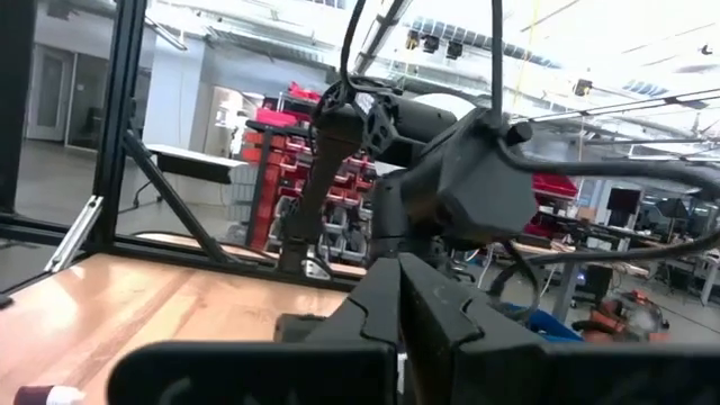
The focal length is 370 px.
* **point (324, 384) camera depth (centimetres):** 3.6
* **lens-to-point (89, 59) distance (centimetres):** 452.4
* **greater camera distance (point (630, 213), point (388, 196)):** point (630, 213)
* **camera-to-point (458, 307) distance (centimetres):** 7.1
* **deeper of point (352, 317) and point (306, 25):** point (306, 25)
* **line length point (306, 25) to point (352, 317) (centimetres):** 501.1
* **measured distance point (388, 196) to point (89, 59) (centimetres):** 575.3
